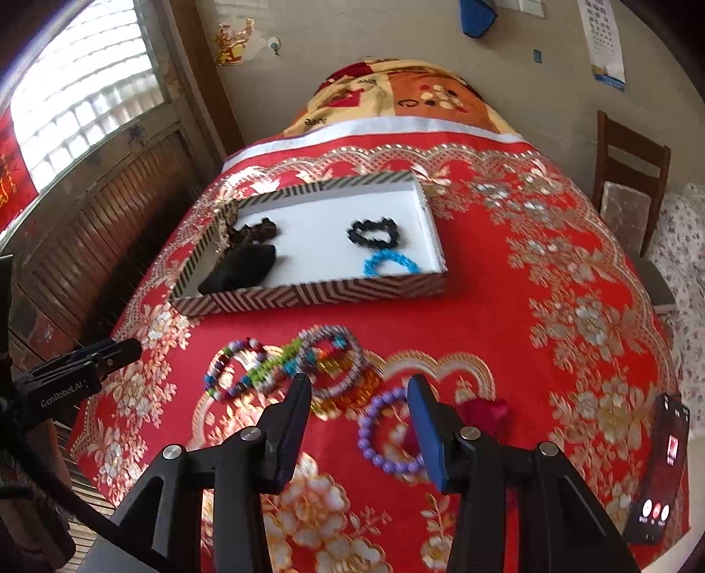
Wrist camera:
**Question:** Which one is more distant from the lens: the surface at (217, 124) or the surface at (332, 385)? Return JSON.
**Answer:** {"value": "surface at (217, 124)"}

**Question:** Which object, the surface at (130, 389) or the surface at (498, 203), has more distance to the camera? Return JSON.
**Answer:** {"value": "surface at (498, 203)"}

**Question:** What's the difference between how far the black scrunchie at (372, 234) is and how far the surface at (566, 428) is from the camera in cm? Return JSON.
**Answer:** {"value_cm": 18}

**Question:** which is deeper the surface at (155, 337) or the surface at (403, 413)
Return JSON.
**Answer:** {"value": "surface at (155, 337)"}

